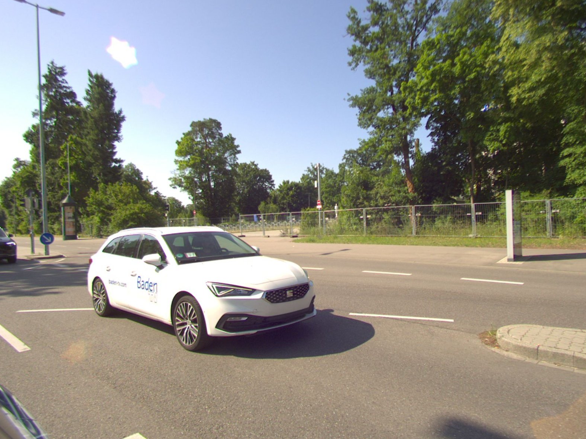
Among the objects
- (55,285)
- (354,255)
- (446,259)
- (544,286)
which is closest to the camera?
(544,286)

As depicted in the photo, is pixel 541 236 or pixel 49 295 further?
pixel 541 236

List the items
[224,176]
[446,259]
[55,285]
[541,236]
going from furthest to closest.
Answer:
[224,176] > [541,236] > [446,259] > [55,285]

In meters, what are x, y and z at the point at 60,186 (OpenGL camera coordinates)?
(-36.70, 5.02, -59.88)

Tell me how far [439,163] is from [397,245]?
8730mm

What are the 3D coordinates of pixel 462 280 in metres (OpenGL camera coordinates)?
(4.29, -1.50, -9.22)

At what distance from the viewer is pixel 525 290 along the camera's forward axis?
301 inches

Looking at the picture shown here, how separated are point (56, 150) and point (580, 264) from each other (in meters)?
74.9

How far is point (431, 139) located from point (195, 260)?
24219 millimetres

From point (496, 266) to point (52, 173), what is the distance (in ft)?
233

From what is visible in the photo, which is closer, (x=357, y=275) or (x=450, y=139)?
(x=357, y=275)

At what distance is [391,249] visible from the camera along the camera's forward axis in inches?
696

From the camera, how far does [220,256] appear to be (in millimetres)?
5742

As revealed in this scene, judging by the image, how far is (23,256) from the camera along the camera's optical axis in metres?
21.4

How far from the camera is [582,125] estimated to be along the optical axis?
1867 centimetres

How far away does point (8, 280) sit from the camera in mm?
10833

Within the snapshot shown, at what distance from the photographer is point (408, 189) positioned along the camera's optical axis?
987 inches

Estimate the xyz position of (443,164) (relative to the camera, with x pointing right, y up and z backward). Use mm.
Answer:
(10969, 3905, -26704)

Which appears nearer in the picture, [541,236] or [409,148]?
[541,236]

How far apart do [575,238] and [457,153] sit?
982 centimetres

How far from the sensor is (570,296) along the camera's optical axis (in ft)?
23.0

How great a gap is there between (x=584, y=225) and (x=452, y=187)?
9.26 metres

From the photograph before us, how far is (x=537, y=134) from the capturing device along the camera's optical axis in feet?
81.5
